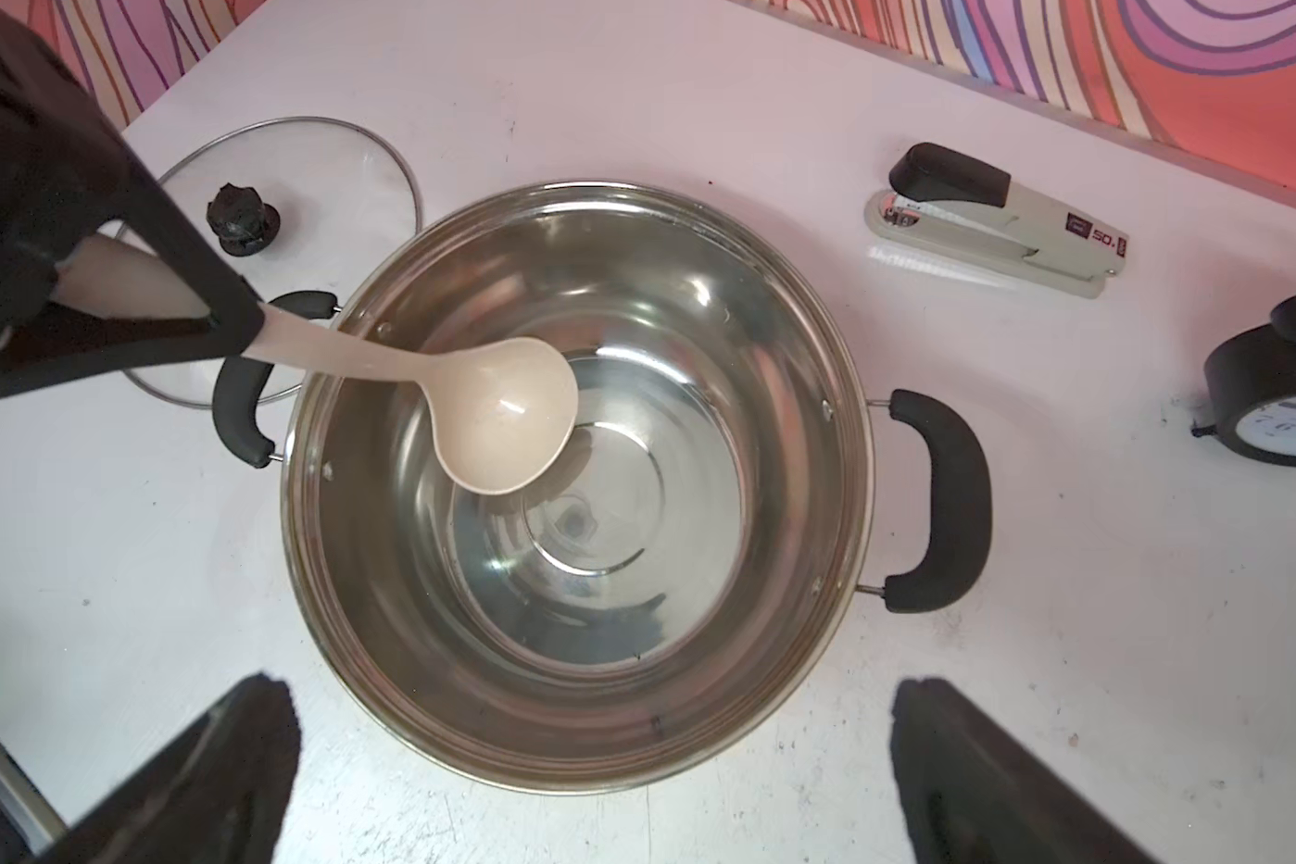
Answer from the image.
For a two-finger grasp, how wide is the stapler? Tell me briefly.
0.059 m
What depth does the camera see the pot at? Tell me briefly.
0.354 m, roughly.
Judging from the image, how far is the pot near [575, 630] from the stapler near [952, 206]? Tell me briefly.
Estimated: 0.342 m.
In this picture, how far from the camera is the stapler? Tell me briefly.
Maybe 0.403 m.
